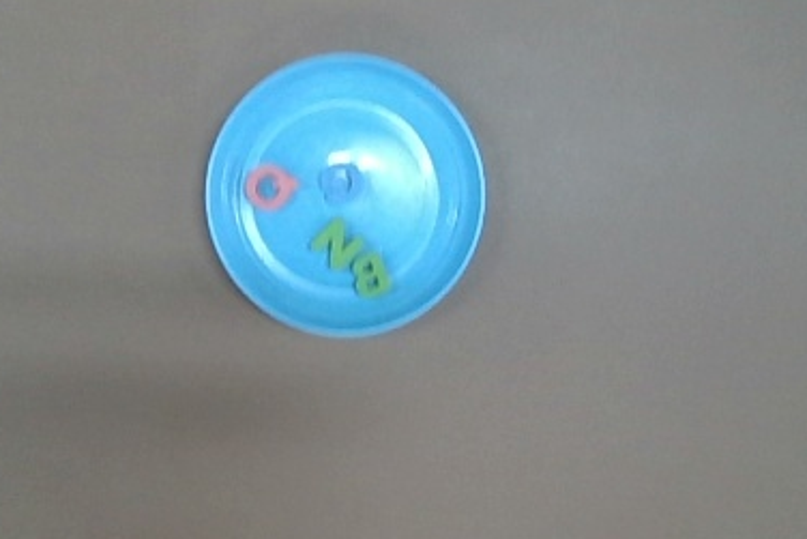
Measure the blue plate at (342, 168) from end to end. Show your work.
Real size ≈ 19.9 cm
Endpoints: (345, 54), (345, 336)
Size in the image = 336 - 54 = 282 px
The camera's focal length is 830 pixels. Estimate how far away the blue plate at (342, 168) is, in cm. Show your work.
Depth = focal length · real size / size in the image = 830 · 19.9 / 282 = 58.6 cm
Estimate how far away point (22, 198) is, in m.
0.609
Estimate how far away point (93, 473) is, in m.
0.634
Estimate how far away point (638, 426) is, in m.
0.635
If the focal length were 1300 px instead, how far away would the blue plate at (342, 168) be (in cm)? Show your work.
Depth = focal length · real size / size in the image = 1300 · 19.9 / 282 = 91.7 cm
